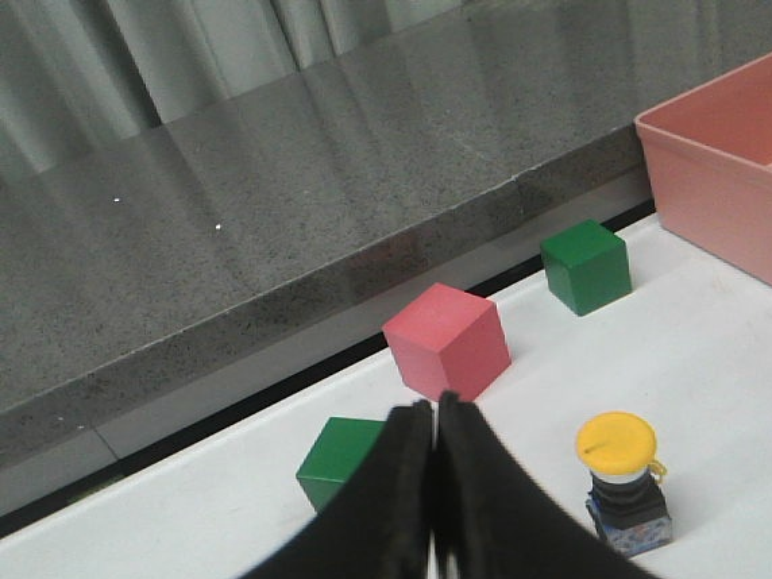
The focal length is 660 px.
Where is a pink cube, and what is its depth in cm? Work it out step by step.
Pixel: (446, 340)
Opposite edges: (415, 301), (485, 387)
Size in pixels = sqrt((485 - 415)**2 + (387 - 301)**2) = 111 px
Actual size ~ 8.0 cm
Depth = focal length * actual size / size in pixels = 660 * 8.0 / 111 = 47.6 cm
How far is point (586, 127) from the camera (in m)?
0.559
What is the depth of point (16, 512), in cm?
49.8
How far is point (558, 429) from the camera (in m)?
0.431
